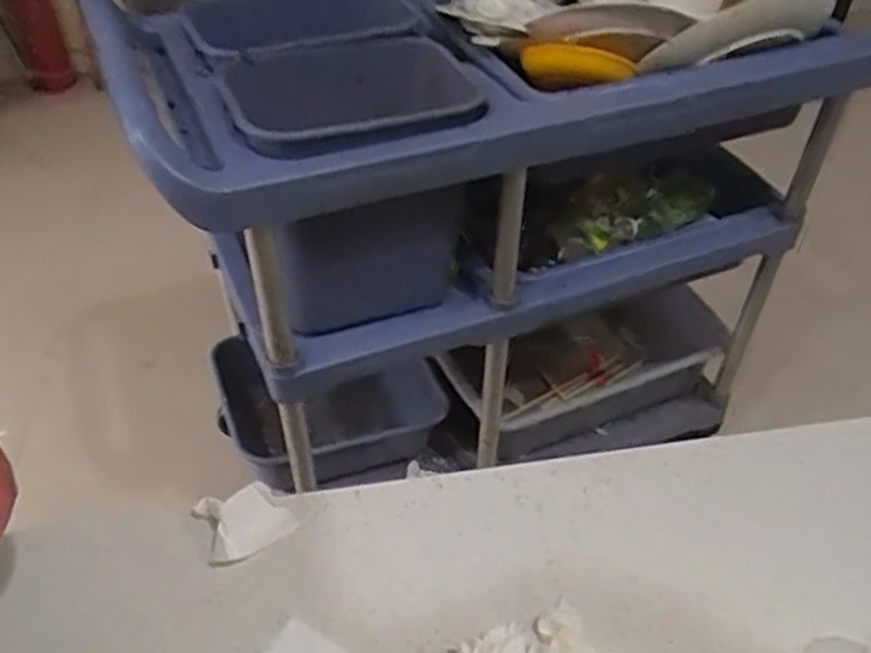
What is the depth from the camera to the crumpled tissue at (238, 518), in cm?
62.9
